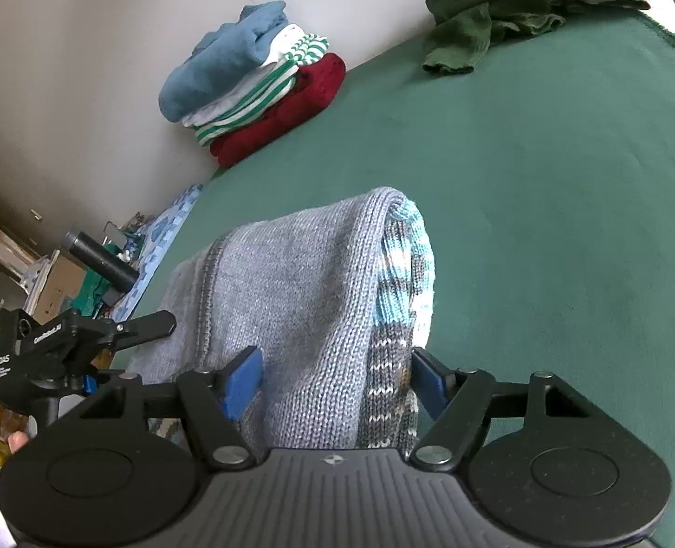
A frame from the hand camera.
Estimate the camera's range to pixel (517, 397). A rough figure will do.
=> Maybe 3 inches.
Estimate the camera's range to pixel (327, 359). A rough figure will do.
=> Maybe 5 inches.
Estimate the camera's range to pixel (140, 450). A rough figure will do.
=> Maybe 2 inches.
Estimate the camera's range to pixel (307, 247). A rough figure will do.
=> Maybe 6 inches.
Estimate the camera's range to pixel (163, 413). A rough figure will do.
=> Maybe 3 inches.
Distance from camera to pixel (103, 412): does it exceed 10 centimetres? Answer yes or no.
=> No.
